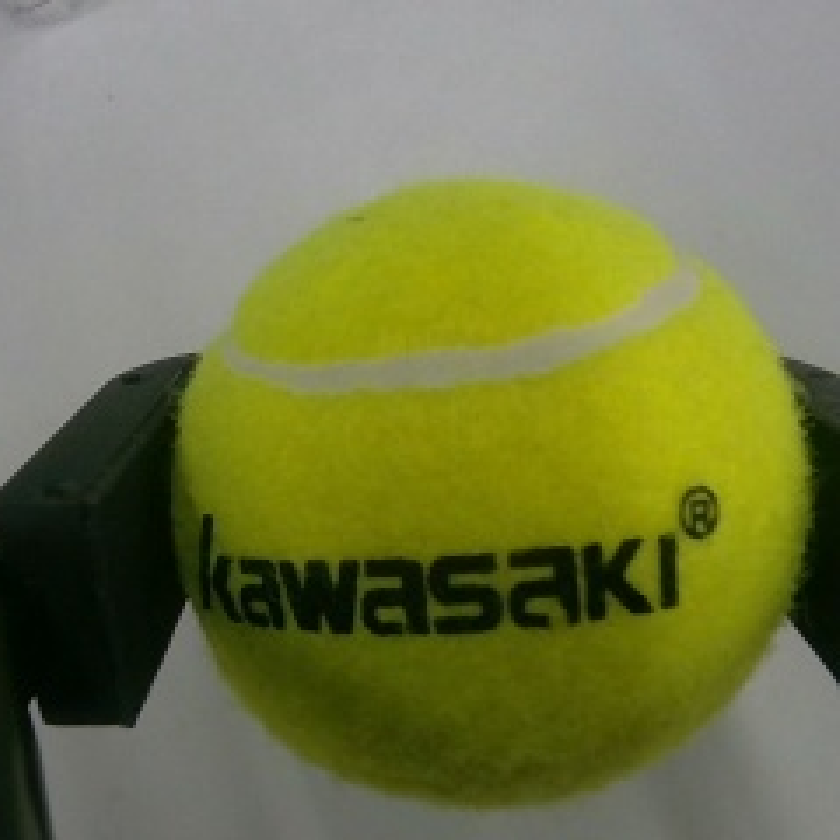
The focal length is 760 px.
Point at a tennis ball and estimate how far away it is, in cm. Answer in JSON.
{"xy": [491, 481], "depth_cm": 6.6}
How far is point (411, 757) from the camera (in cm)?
7.0
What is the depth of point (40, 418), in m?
0.167
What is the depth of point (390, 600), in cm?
6.7
